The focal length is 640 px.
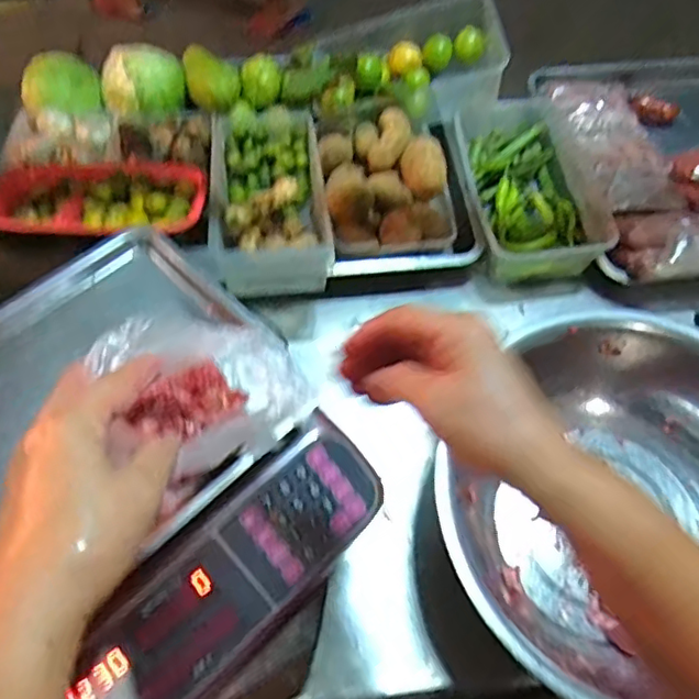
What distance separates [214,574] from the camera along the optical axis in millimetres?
480

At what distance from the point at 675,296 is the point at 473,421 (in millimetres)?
589

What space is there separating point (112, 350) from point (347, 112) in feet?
1.856

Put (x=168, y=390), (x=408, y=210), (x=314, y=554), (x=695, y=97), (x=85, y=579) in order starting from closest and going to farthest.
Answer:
(x=85, y=579) < (x=168, y=390) < (x=314, y=554) < (x=408, y=210) < (x=695, y=97)

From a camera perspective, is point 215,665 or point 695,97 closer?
point 215,665

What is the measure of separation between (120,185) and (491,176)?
459 millimetres

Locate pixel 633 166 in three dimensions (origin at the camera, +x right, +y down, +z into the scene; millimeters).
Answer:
(379, -244, 850)

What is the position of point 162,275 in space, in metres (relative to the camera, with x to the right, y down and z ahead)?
(-0.164, -0.065, 0.559)

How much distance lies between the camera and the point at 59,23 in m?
2.116

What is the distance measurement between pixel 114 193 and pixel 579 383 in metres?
0.539

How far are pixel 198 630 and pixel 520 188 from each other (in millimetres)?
669

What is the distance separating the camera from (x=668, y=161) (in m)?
0.861

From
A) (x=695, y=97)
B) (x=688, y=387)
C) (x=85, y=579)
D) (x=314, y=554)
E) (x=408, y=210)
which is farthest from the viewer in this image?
(x=695, y=97)

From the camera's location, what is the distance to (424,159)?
2.544 feet

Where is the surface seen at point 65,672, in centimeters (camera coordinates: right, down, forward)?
(-10.3, 11.7, 23.1)

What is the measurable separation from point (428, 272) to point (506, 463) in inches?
19.40

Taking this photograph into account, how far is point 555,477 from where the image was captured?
12.33 inches

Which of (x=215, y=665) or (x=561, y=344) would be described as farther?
(x=561, y=344)

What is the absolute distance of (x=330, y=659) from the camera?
1.953 feet

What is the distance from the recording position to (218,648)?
0.474m

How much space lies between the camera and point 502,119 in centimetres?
87.5

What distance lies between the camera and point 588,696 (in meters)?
0.483

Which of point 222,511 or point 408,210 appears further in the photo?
point 408,210
